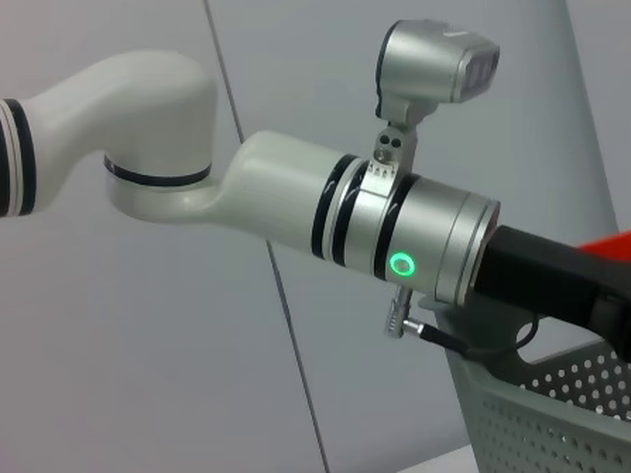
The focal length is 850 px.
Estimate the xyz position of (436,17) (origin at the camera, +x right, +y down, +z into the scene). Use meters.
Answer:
(0.121, -0.219, 0.845)

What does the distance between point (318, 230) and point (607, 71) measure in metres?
0.478

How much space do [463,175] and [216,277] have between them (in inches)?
10.57

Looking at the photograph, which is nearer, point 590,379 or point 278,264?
point 590,379

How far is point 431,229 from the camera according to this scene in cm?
44.6

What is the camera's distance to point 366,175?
0.459 metres

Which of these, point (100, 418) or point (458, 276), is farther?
point (100, 418)

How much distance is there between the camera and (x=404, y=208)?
45.1cm

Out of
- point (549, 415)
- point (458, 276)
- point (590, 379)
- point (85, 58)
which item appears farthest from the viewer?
point (85, 58)

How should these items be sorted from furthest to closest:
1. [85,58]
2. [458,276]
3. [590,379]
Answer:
[85,58] > [590,379] > [458,276]

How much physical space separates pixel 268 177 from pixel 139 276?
0.352m

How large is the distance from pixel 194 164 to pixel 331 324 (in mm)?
371

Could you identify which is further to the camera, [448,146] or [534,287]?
[448,146]

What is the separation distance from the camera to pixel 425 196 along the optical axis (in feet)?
1.490

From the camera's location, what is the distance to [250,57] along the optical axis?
2.646ft

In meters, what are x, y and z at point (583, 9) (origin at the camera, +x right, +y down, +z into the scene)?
(0.264, -0.224, 0.826)

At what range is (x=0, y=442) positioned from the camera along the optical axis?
2.498 ft

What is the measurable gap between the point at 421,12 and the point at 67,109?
476 mm

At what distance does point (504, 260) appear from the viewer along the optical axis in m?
0.447

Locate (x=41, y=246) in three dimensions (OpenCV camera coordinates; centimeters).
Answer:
(-23.8, 0.8, 76.8)

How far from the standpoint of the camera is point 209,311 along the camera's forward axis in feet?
2.639

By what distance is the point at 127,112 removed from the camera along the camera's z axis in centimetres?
46.6

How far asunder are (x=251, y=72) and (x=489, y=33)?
0.247 meters
